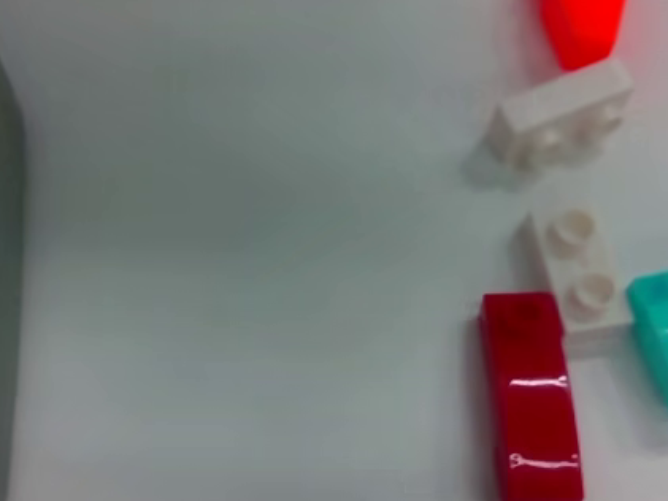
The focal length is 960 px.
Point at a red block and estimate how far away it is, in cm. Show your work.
Location: (537, 458)
Opposite edges: (493, 409), (571, 400)
Apparent size = √((571 − 493)² + (409 − 400)²) = 79 px
Real size ≈ 1.6 cm
Depth = focal length × real size / apparent size = 960 × 1.6 / 79 = 19.4 cm
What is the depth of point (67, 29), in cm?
27.2
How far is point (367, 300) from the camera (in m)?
0.238
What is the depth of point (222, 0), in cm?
27.2
